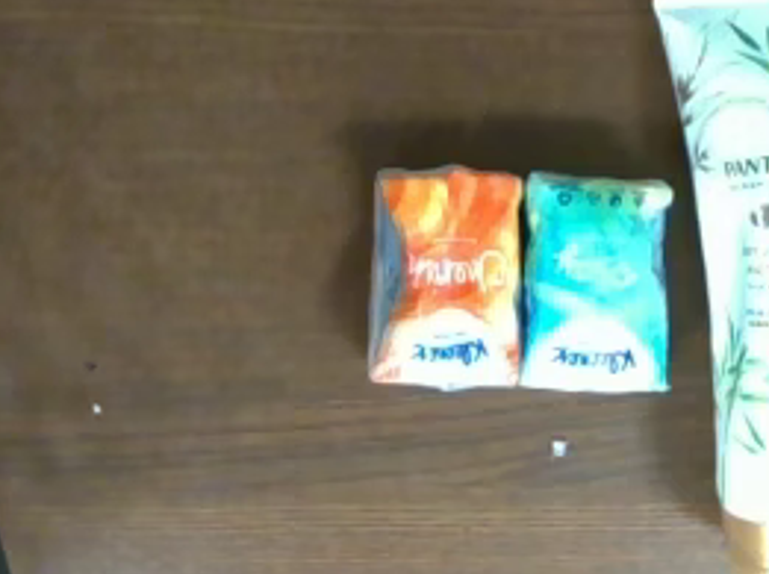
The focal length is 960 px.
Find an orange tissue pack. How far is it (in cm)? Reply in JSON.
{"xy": [446, 242], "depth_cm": 32.7}
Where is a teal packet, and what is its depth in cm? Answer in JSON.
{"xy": [596, 219], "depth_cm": 32.5}
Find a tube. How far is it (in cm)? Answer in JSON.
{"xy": [767, 36], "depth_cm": 32.3}
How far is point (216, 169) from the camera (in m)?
0.352
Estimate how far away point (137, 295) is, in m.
0.354
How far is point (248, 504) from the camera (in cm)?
35.9
